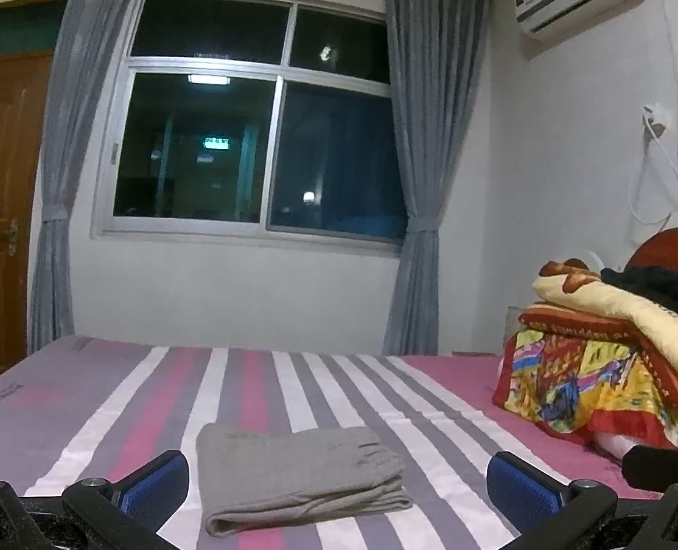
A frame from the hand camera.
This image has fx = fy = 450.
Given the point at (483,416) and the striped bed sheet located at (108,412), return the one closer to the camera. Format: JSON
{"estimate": "striped bed sheet located at (108,412)"}
